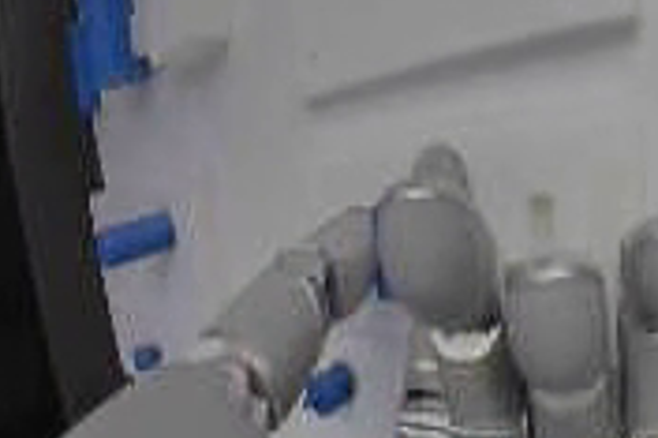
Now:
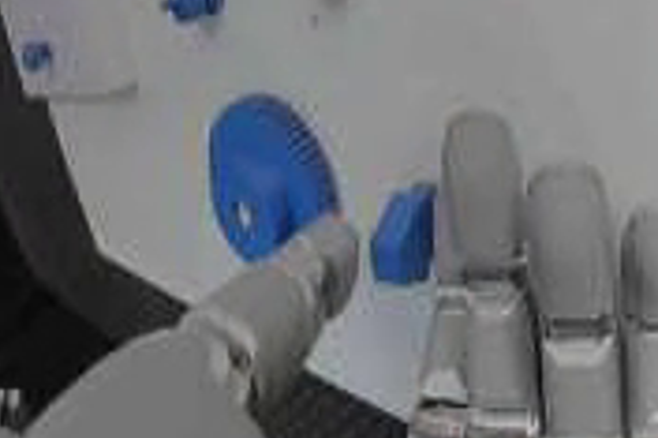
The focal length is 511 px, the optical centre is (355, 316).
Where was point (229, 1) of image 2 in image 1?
[358, 393]
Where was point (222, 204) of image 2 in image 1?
out of view
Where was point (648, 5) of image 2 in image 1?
out of view
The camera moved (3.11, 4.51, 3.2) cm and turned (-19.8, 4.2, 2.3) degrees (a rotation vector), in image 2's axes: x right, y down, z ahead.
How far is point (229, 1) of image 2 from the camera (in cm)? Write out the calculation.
In image 1: (358, 393)
Lens distortion: too large to triangulate
Depth ≈ 16.3 cm
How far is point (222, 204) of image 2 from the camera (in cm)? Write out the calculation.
In image 1: out of view, so can't triangulate
Depth ≈ 18.4 cm
